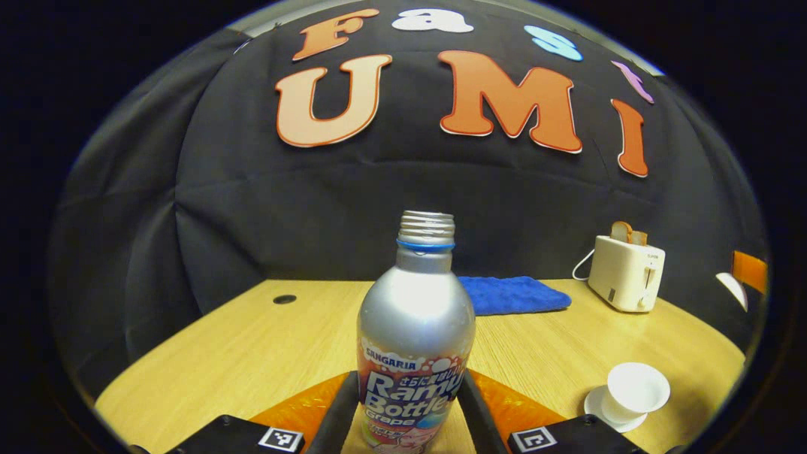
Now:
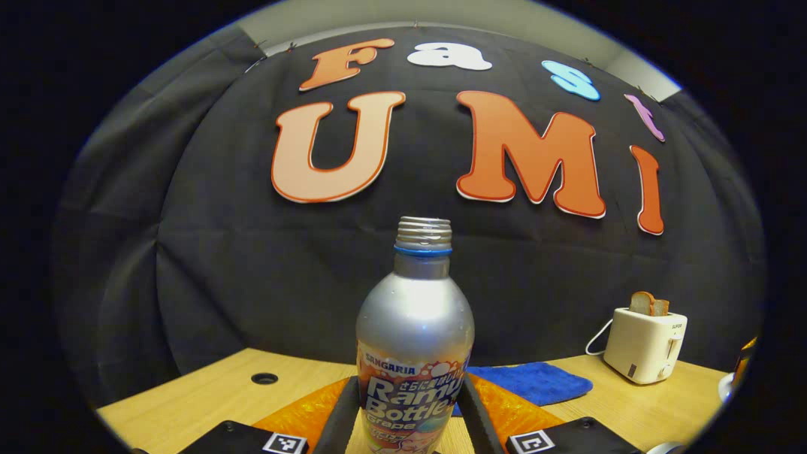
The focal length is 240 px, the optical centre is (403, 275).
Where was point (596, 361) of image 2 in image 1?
[581, 285]
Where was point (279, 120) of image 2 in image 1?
[277, 86]
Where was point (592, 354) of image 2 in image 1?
[578, 279]
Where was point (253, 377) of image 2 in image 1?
[274, 300]
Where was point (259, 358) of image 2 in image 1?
[278, 286]
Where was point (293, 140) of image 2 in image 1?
[293, 99]
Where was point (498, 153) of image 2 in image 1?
[477, 98]
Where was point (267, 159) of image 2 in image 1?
[272, 117]
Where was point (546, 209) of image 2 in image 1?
[523, 142]
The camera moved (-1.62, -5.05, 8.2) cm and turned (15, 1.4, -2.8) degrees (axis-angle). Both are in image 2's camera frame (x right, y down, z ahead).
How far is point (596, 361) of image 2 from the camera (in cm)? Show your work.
Match in image 1: (581, 285)
Lens distortion: too large to triangulate
Depth by eye ≈ 41.8 cm
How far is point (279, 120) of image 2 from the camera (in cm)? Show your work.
Match in image 1: (277, 86)
Lens distortion: too large to triangulate
Depth by eye ≈ 34.0 cm
